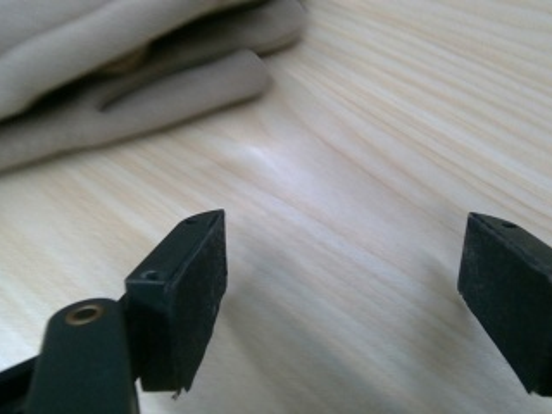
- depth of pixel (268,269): 12 cm.
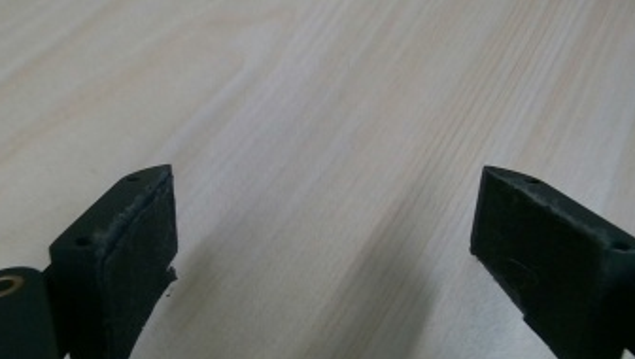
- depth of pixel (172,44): 15 cm.
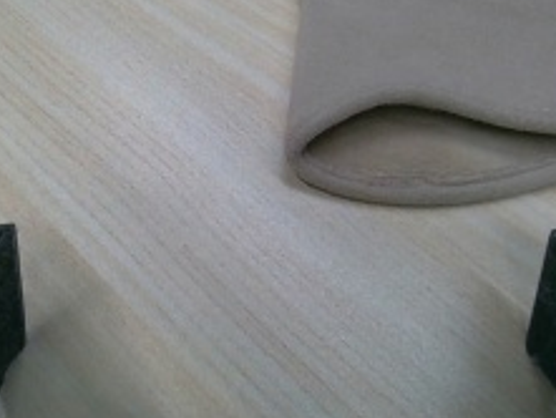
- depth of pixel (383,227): 11 cm.
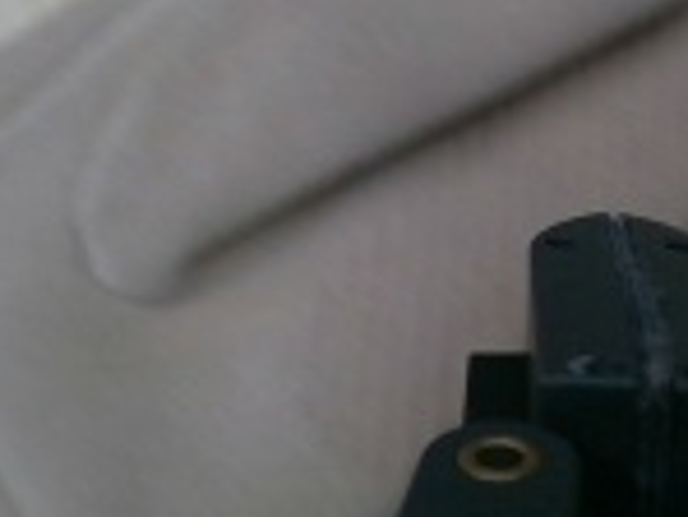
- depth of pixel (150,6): 15 cm.
